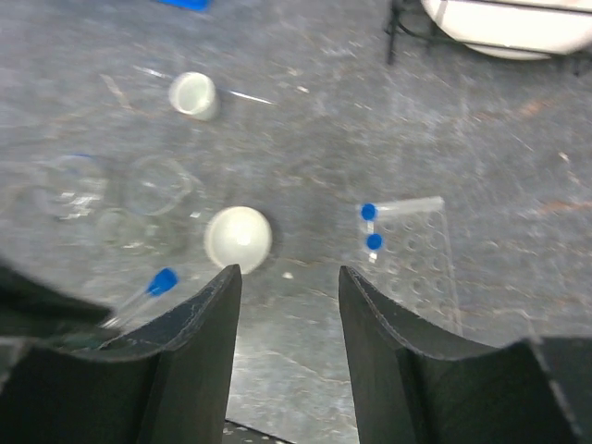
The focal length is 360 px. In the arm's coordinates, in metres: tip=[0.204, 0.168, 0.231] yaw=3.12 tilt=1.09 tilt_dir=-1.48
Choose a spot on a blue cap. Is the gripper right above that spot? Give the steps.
Blue cap: at (368, 212)
Going straight down, the gripper lands at: (337, 288)
Gap right in the image ≈ 0.034 m
Gap up in the image ≈ 0.056 m
Image right, in the arm's axes = (cos(yaw), sin(yaw)) = (cos(3.12), sin(3.12)) = (-1.000, 0.022)
Image up, in the arm's axes = (-sin(yaw), cos(yaw)) = (-0.022, -1.000)
Move = gap right × image right + gap up × image up = 0.034 × (-1.000, 0.022) + 0.056 × (-0.022, -1.000) = (-0.035, -0.055) m
Goal = tip + move = (0.204, 0.168) + (-0.035, -0.055) = (0.169, 0.113) m
Distance to move = √((-0.035)² + (-0.055)²) = 0.065 m
Lined up (within 0.02 m)? 0.065 ≥ 0.02, so no
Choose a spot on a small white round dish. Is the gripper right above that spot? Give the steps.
Small white round dish: at (237, 238)
Going straight down, the gripper lands at: (337, 288)
Gap right in the image ≈ -0.096 m
Gap up in the image ≈ 0.052 m
Image right, in the arm's axes = (cos(yaw), sin(yaw)) = (cos(3.12), sin(3.12)) = (-1.000, 0.022)
Image up, in the arm's axes = (-sin(yaw), cos(yaw)) = (-0.022, -1.000)
Move = gap right × image right + gap up × image up = -0.096 × (-1.000, 0.022) + 0.052 × (-0.022, -1.000) = (0.095, -0.054) m
Goal = tip + move = (0.204, 0.168) + (0.095, -0.054) = (0.299, 0.114) m
Distance to move = √(0.095² + (-0.054)²) = 0.109 m
Lined up (within 0.02 m)? 0.109 ≥ 0.02, so no
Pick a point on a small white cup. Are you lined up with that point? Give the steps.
Small white cup: at (194, 97)
Going straight down, the gripper lands at: (337, 288)
Gap right in the image ≈ -0.143 m
Gap up in the image ≈ 0.206 m
Image right, in the arm's axes = (cos(yaw), sin(yaw)) = (cos(3.12), sin(3.12)) = (-1.000, 0.022)
Image up, in the arm's axes = (-sin(yaw), cos(yaw)) = (-0.022, -1.000)
Move = gap right × image right + gap up × image up = -0.143 × (-1.000, 0.022) + 0.206 × (-0.022, -1.000) = (0.138, -0.209) m
Goal = tip + move = (0.204, 0.168) + (0.138, -0.209) = (0.342, -0.041) m
Distance to move = √(0.138² + (-0.209)²) = 0.250 m
Lined up (within 0.02 m)? 0.250 ≥ 0.02, so no
